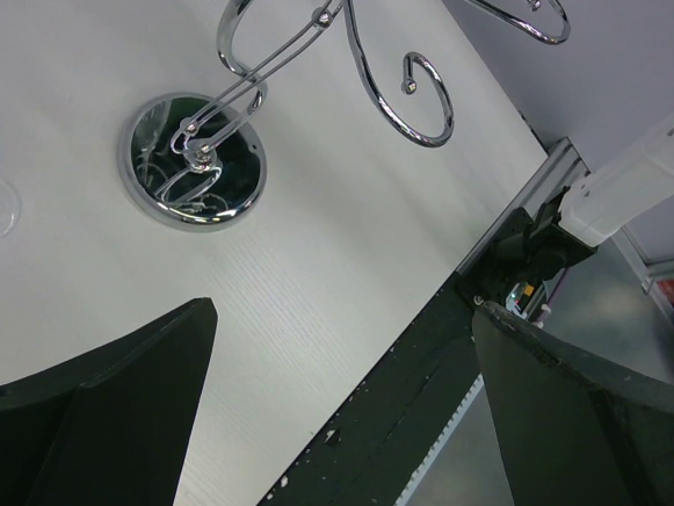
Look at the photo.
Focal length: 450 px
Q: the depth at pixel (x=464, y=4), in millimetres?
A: 732 mm.
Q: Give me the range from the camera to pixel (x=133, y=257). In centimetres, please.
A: 42.2 cm.
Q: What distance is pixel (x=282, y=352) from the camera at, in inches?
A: 18.4 in.
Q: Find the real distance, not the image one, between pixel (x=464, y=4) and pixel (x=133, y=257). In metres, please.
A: 0.649 m.
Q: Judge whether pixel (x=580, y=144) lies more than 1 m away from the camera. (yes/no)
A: No.
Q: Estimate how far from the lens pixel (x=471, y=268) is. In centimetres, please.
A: 60.9 cm.
